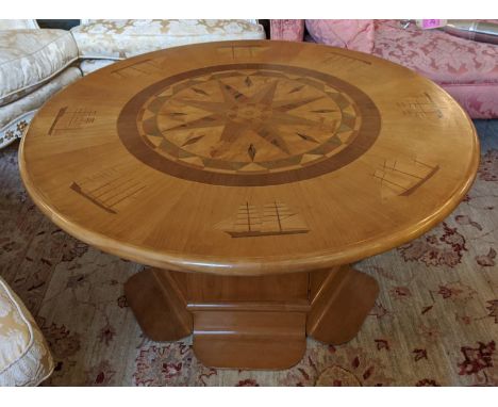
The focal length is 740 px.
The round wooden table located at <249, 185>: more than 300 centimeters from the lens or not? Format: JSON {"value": false}
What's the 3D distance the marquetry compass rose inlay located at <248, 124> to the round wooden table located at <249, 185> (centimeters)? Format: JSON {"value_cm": 27.8}
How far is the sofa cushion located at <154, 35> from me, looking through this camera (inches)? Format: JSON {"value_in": 117.0}
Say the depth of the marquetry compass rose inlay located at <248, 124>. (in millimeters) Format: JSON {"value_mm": 1921}
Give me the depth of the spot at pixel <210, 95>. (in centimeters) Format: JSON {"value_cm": 207.3}
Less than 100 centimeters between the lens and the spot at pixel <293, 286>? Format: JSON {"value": false}
